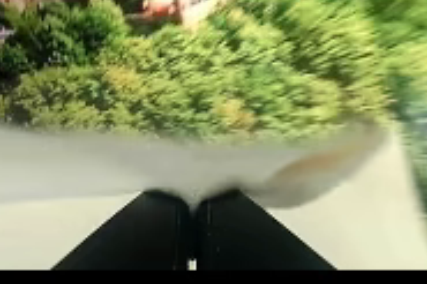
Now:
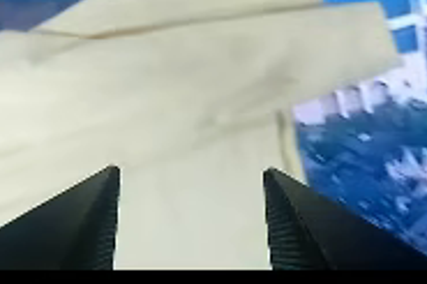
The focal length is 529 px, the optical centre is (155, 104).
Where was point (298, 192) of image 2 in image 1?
on the gripper
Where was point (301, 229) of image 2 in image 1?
on the gripper
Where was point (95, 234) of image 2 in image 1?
on the gripper
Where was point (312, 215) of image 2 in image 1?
on the gripper
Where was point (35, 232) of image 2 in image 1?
on the gripper
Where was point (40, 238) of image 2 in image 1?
on the gripper
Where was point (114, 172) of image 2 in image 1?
on the gripper
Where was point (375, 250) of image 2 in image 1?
on the gripper
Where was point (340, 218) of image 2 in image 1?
on the gripper
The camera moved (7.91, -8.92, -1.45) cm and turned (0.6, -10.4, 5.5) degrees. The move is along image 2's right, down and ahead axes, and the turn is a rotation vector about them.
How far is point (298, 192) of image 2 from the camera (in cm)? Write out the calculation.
In image 1: it moves with the camera, so can't triangulate
Depth ≈ 14.1 cm
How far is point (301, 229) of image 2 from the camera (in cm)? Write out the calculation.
In image 1: it moves with the camera, so can't triangulate
Depth ≈ 12.6 cm
